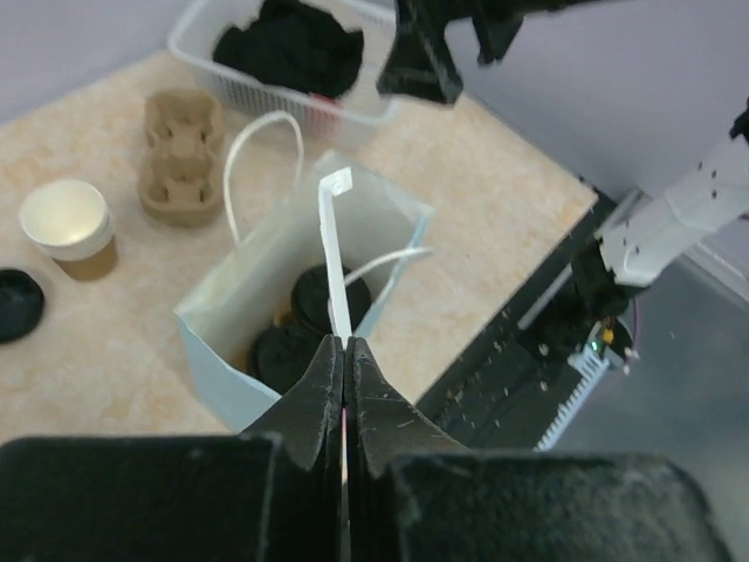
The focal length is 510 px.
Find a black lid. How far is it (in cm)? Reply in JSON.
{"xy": [0, 305], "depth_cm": 59.8}
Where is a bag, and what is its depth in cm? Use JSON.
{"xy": [228, 309], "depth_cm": 47.8}
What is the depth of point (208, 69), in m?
0.724
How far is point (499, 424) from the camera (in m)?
0.649
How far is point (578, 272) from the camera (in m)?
0.653
